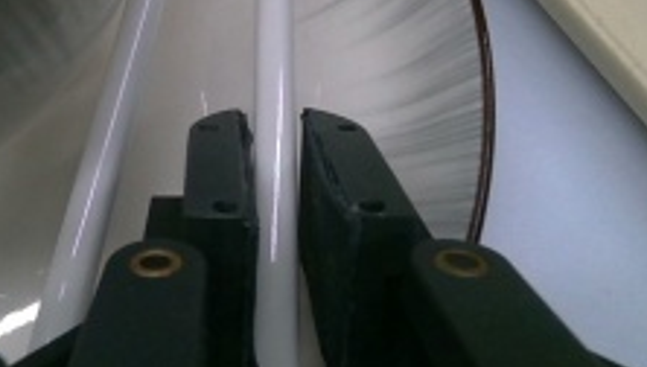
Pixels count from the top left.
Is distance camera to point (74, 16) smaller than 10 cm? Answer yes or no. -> Yes.
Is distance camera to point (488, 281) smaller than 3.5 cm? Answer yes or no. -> No.
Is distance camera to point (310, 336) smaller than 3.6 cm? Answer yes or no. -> No.
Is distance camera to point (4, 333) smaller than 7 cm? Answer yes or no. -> No.
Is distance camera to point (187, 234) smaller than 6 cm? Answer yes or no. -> No.
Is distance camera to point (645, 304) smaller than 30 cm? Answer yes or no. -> Yes.
